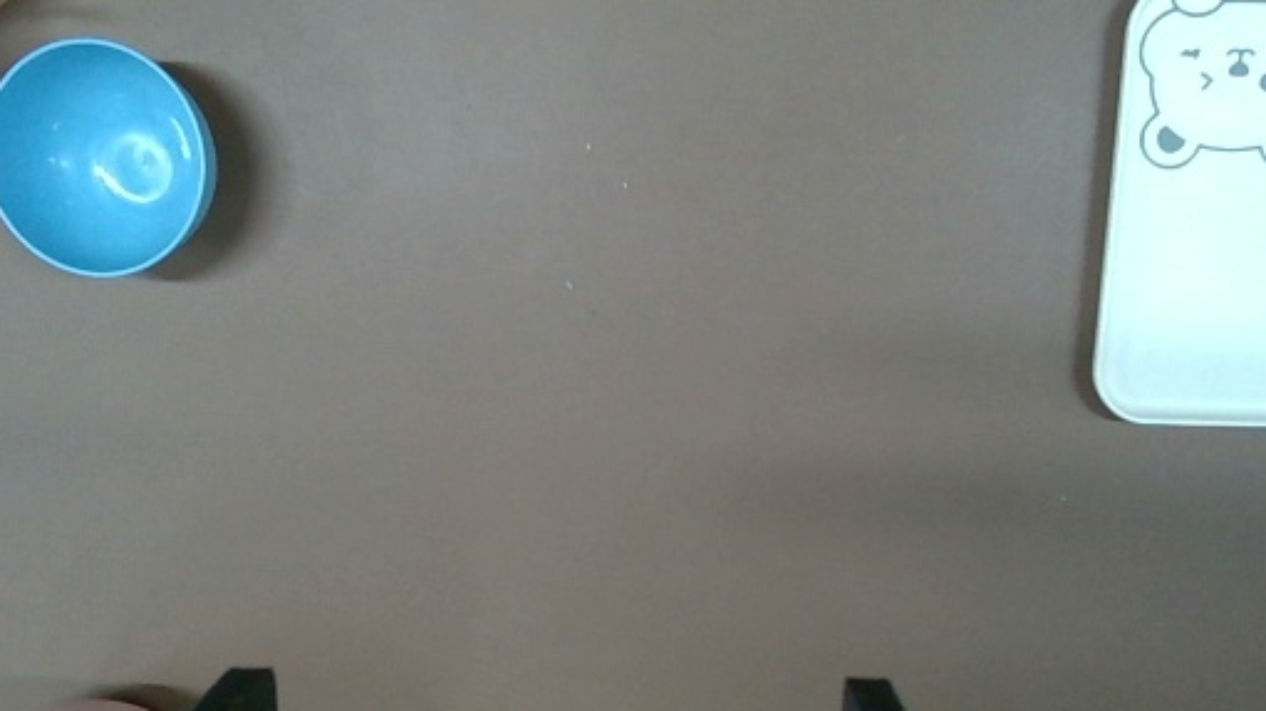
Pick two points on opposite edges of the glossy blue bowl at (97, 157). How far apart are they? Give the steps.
Actual size ≈ 13.6 cm
Edge pixels: (97, 40), (97, 276)
Apparent size = 276 − 40 = 236 px
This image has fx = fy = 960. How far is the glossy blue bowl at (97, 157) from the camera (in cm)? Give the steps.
Distance from the camera = focal length × actual size ÷ apparent size = 960 × 13.6 ÷ 236 = 55.3 cm
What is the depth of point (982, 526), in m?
0.615
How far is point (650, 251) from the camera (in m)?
0.599
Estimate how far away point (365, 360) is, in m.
0.618
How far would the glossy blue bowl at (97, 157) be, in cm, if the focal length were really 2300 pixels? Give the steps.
Distance from the camera = focal length × actual size ÷ apparent size = 2300 × 13.6 ÷ 236 = 132.5 cm
